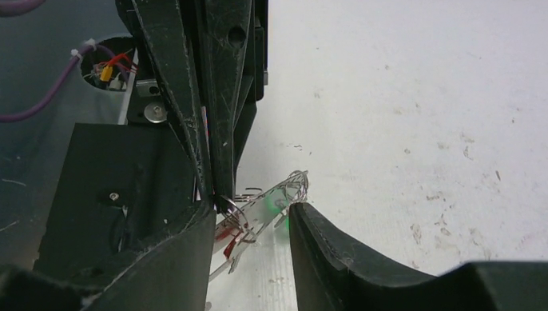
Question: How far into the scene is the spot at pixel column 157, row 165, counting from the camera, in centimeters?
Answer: I'd estimate 35.9cm.

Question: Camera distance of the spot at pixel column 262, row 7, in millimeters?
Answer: 189mm, roughly.

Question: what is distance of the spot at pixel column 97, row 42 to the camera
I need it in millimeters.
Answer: About 440mm from the camera.

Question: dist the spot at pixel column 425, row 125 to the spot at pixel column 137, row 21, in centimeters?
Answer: The distance is about 37.6cm.

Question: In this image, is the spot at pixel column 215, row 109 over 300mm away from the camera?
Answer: no

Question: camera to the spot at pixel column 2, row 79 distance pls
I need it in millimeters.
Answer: Roughly 389mm from the viewpoint.

